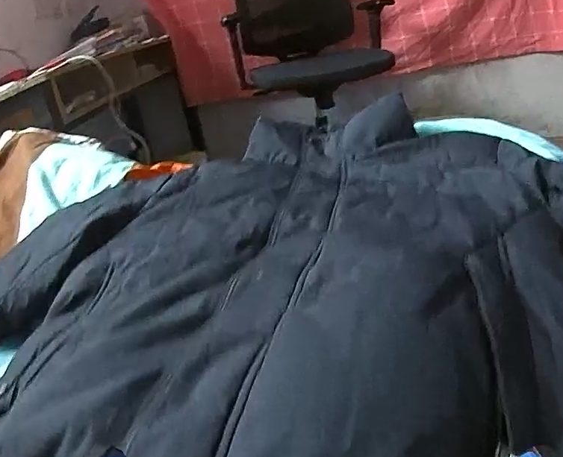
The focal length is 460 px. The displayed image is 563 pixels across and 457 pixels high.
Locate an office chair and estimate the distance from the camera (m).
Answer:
(307, 22), 1.711 m

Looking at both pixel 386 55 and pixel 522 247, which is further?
pixel 386 55

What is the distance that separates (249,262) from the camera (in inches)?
15.47

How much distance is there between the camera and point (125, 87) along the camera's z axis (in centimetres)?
146.9

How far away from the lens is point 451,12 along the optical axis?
1.756m

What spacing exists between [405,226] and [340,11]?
1601mm

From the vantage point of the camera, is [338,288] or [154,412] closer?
[154,412]

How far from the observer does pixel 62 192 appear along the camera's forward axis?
26.00 inches

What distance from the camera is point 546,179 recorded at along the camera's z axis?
38.3 centimetres

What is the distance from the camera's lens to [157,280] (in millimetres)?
395

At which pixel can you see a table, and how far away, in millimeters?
(82, 91), 1184 millimeters

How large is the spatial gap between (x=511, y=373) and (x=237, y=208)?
0.339m

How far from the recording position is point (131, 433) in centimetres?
21.6

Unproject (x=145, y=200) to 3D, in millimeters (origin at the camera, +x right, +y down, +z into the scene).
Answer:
(-170, -40, 563)

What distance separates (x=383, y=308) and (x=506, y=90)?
202.2cm

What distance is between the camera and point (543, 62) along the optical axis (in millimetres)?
1790

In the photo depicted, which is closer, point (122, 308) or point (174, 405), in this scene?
point (174, 405)

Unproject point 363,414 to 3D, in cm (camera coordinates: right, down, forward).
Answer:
(3.8, 8.7, 20.3)

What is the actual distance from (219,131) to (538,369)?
205.5 centimetres
